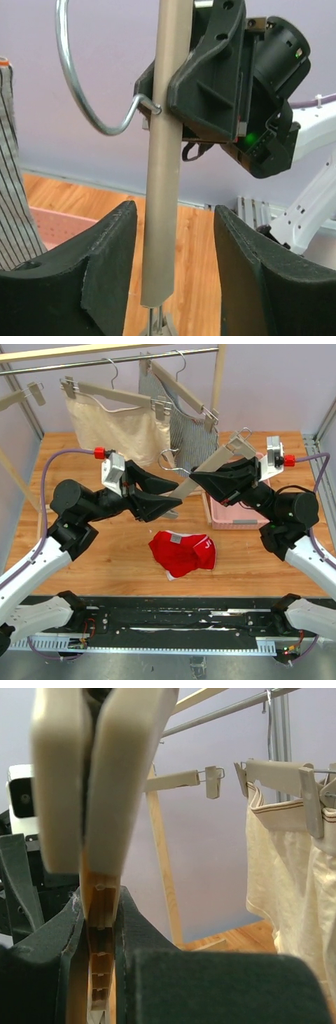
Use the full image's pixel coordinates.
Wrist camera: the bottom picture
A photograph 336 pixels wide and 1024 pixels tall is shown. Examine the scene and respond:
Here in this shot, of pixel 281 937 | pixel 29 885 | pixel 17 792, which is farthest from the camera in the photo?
pixel 281 937

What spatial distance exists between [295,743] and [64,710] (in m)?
0.874

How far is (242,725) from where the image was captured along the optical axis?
2.685 feet

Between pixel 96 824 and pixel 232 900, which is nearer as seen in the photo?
pixel 96 824

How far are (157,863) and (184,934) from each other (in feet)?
0.785

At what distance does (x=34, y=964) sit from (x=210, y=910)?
903mm

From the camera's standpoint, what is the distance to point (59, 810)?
0.066 m

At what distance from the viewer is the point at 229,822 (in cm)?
87.3

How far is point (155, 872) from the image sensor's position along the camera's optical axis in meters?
0.843

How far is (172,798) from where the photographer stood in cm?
80.7

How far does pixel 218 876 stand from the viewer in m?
0.902

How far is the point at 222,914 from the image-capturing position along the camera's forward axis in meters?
0.936

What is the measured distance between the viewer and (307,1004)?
0.106 ft

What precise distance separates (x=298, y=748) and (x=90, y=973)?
33.51 inches

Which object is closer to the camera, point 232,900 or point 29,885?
point 29,885

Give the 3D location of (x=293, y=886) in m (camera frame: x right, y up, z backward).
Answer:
(0.142, -0.035, -0.375)

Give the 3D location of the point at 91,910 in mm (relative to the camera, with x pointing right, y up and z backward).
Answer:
(-25, -18, -95)
